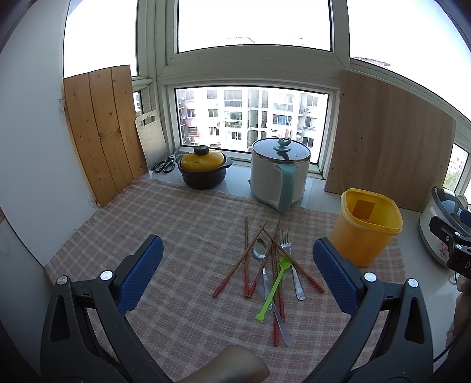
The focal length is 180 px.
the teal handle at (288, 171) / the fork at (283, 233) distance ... 15.3 cm
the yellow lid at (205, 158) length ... 14.3 cm
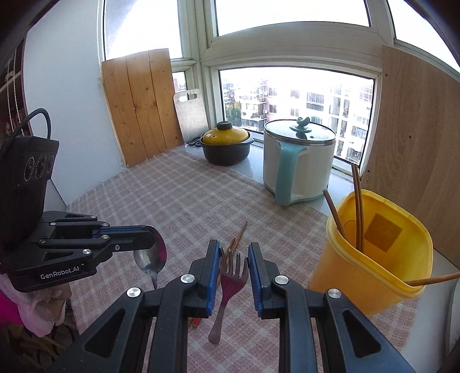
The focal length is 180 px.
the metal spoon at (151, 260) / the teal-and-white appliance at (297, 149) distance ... 28.4 cm
